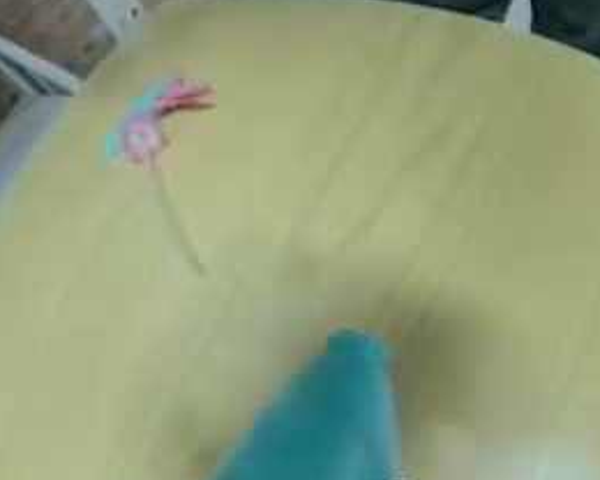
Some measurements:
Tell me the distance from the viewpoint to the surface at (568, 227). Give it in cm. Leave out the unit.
17.6
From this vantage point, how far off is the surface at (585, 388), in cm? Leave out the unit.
13.6
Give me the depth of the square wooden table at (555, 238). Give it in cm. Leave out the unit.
17.4
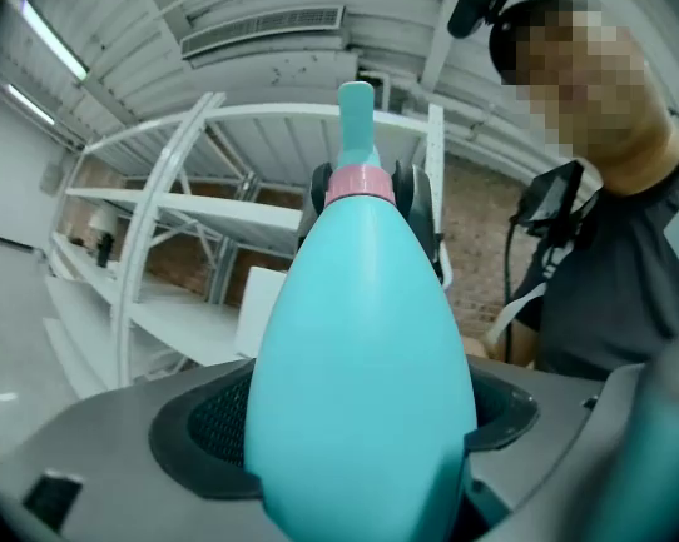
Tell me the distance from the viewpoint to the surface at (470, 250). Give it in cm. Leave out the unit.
107.3
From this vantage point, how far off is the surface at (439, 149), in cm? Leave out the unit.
47.0
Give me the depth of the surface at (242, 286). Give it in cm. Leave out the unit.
118.2
